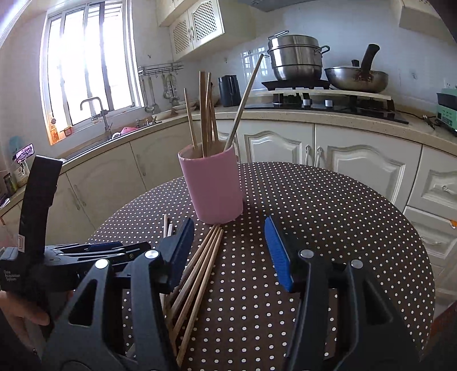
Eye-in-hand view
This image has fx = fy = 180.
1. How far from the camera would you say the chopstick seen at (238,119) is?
0.232 m
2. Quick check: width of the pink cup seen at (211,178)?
0.074 m
